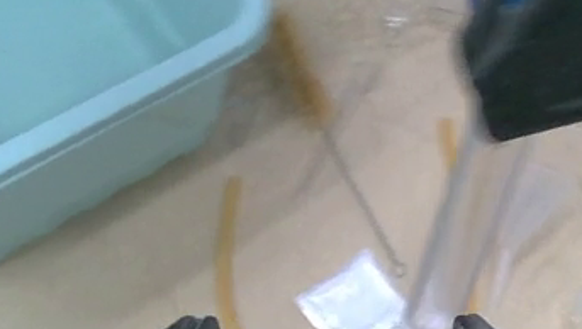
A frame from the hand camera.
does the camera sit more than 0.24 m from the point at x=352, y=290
Yes
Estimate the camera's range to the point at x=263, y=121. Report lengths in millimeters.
It's 492 mm away.
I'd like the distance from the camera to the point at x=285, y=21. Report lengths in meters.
I'd say 0.527 m.
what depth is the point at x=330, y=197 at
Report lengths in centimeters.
The depth is 47.4 cm.
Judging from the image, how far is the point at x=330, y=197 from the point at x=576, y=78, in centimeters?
Approximately 36.0 cm.
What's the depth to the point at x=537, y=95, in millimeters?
The depth is 119 mm.
